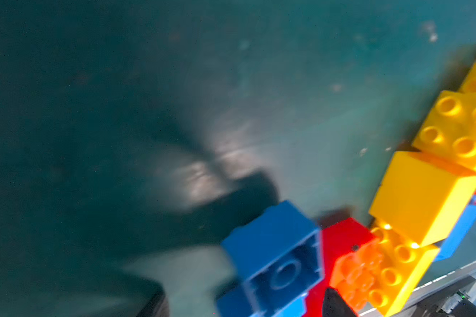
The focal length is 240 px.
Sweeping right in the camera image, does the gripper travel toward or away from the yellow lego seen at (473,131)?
toward
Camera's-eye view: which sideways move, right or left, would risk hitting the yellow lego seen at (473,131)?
right
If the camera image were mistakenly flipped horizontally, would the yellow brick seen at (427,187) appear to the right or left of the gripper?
left
